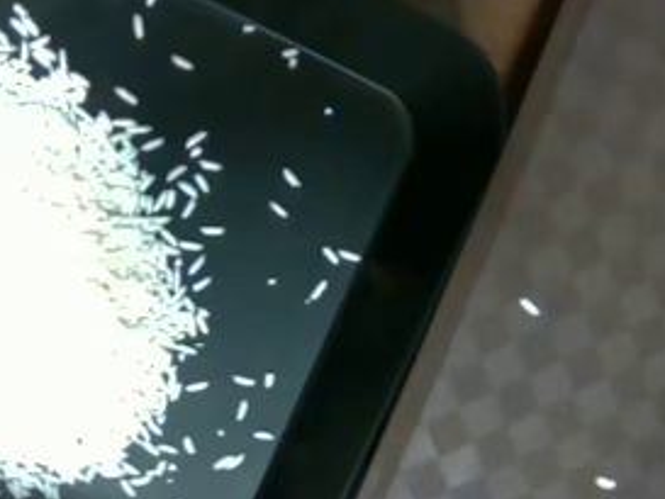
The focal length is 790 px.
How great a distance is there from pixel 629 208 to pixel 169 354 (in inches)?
6.03

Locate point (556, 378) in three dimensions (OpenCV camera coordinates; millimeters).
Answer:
(71, 42, 263)

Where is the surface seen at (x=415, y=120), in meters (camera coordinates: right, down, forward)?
(0.024, -0.038, 0.245)

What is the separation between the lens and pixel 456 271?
0.826ft

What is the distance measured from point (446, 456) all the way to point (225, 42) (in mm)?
144

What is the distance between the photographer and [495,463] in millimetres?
259

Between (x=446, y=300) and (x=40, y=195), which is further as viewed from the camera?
(x=446, y=300)

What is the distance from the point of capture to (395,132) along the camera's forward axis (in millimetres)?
245

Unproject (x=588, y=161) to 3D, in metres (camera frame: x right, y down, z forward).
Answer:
(0.079, -0.027, 0.263)

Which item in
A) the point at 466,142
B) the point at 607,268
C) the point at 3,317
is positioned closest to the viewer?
the point at 3,317

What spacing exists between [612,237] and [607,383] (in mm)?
48

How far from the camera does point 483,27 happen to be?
0.826ft

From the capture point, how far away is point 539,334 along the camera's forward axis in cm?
26.1

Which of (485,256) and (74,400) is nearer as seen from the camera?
(74,400)

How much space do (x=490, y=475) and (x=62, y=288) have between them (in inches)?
5.83

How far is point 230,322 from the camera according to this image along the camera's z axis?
0.767ft

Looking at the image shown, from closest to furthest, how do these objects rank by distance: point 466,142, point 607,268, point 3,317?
1. point 3,317
2. point 466,142
3. point 607,268

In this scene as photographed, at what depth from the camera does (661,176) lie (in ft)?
0.885

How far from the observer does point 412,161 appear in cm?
24.5

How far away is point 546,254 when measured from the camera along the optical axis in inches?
10.24

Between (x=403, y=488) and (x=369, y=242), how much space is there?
7.9cm
